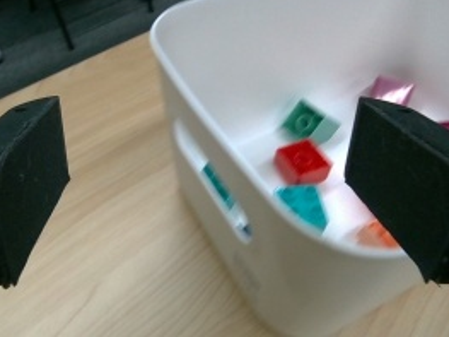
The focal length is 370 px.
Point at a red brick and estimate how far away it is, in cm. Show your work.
Position in the image: (304, 161)
Edge pixels: (274, 161), (330, 161)
Size in the image = 330 − 274 = 56 px
Actual size ≈ 4.3 cm
Distance = focal length × actual size ÷ size in the image = 370 × 4.3 ÷ 56 = 28.4 cm
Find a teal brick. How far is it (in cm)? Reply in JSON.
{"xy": [311, 122], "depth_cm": 31.5}
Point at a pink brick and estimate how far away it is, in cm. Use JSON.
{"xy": [390, 88], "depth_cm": 33.0}
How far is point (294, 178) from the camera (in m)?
0.286
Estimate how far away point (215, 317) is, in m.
0.245
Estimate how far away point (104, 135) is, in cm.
36.0
